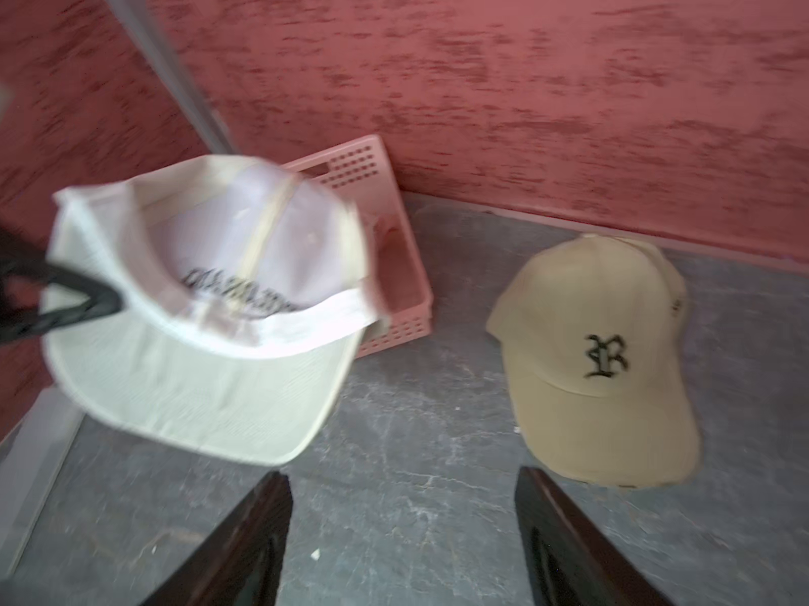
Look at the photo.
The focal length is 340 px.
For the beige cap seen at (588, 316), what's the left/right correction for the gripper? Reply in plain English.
To line the gripper up with the beige cap seen at (588, 316), it needs to move 18.1 centimetres right.
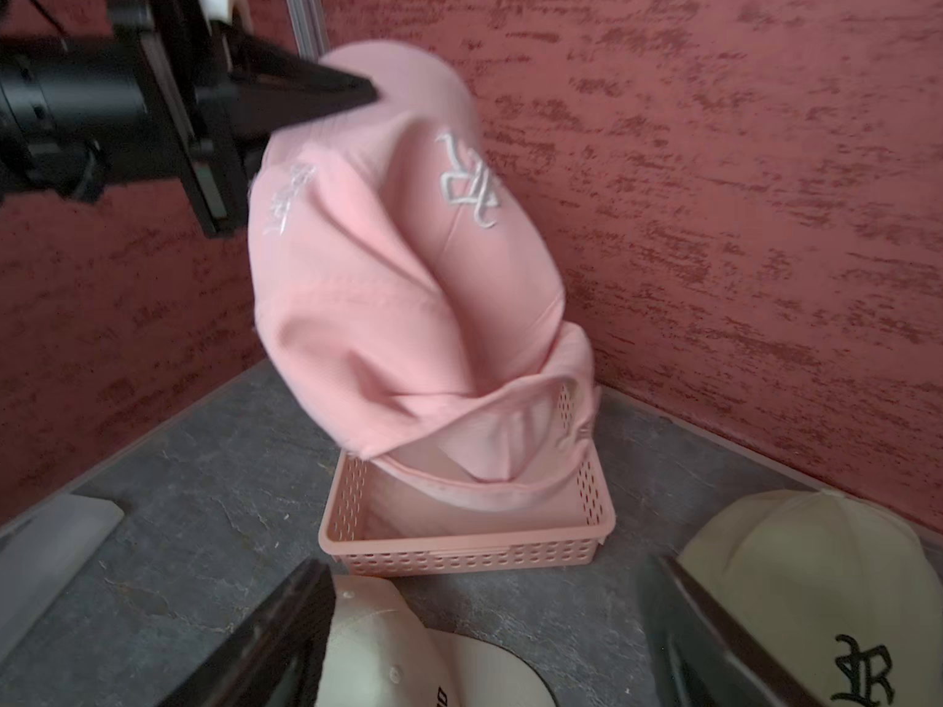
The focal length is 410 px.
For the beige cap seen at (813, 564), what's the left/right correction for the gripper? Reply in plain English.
To line the gripper up with the beige cap seen at (813, 564), it needs to move 25.0 centimetres right.
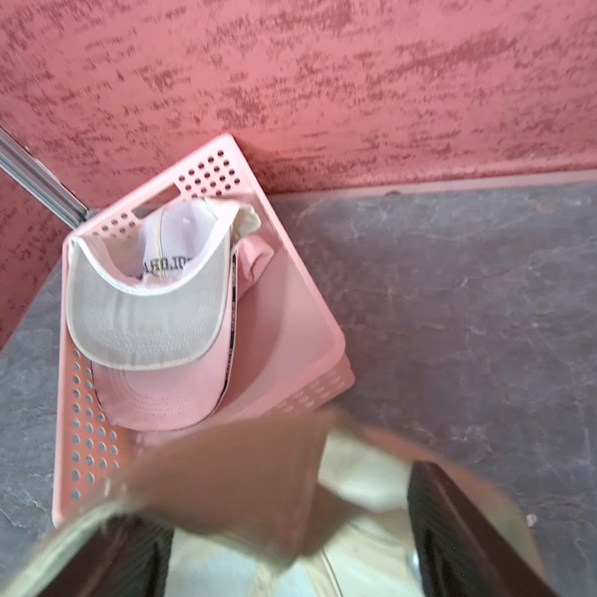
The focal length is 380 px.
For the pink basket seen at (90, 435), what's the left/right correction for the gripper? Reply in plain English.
To line the gripper up with the pink basket, it needs to move 18.5 centimetres left.
